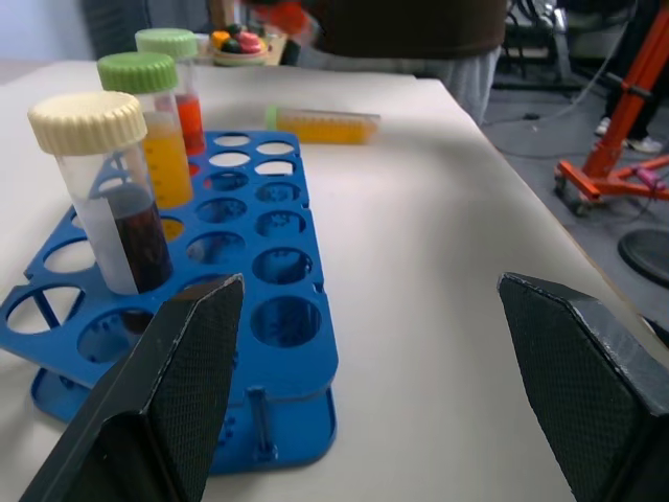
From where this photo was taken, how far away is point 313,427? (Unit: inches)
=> approximately 6.8 in
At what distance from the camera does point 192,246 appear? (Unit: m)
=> approximately 0.206 m
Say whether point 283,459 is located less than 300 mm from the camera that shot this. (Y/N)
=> Y
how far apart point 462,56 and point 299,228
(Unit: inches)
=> approximately 24.9 in
